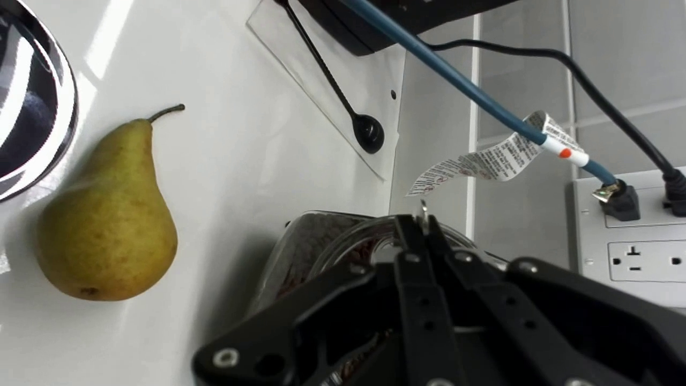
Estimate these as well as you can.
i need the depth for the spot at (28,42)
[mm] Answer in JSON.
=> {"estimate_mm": 209}
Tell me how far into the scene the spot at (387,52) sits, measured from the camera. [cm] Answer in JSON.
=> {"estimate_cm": 53.6}
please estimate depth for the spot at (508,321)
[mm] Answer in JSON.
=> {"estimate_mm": 90}
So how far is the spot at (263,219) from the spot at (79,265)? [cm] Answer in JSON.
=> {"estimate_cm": 16.3}
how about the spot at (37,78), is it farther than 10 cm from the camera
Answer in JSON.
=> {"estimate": true}
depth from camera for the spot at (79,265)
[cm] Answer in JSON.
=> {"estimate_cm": 18.7}
